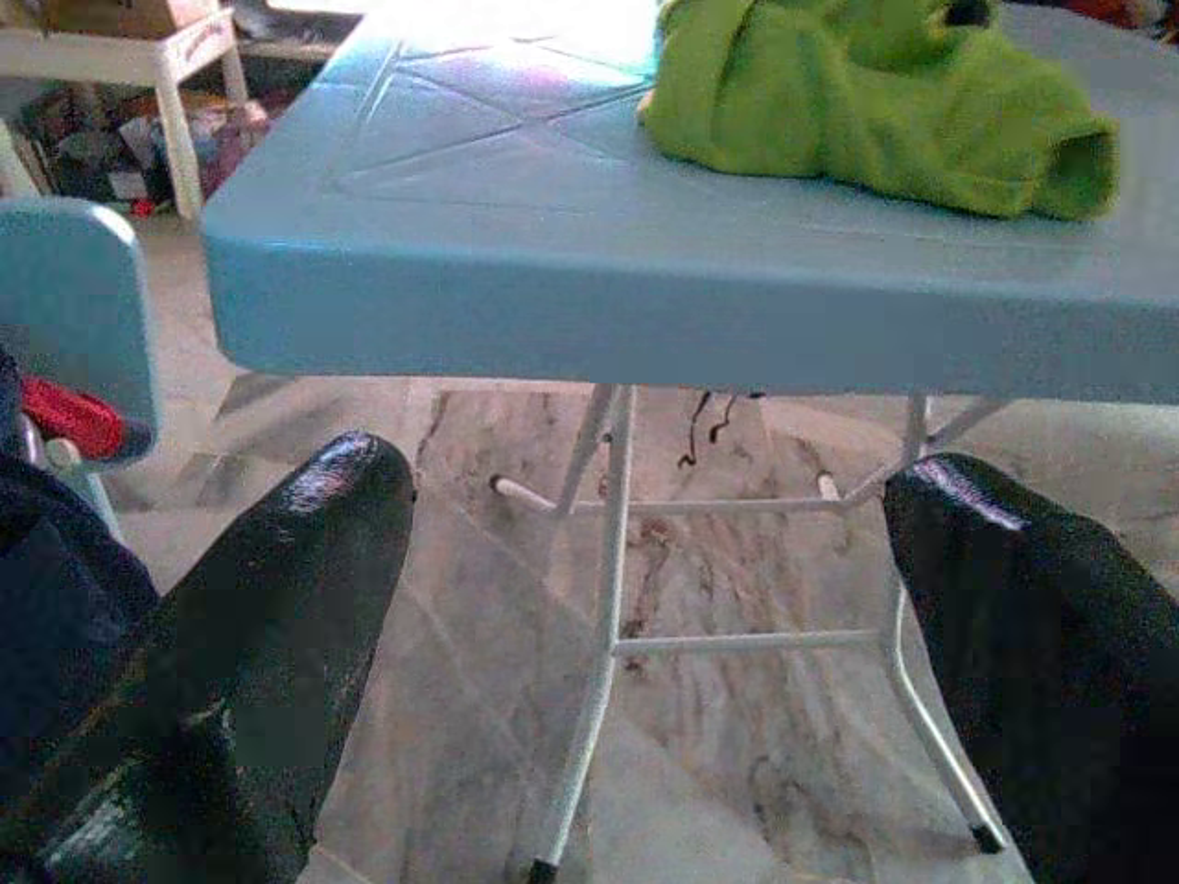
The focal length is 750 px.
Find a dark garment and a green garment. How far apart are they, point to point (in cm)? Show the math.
Dark garment: at (1050, 630), depth ≈ 6.9 cm
Green garment: at (870, 93), depth ≈ 24.5 cm
Difference in the image plane ≈ 14.0 cm
Depth difference = 24.5 - 6.9 = 17.6 cm
Total distance = sqrt(difference in the image plane^2 + depth difference^2) = sqrt(14.0^2 + 17.6^2) = 22.5 cm
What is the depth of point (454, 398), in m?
1.366
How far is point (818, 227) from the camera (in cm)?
22.3
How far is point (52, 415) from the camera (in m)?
0.401
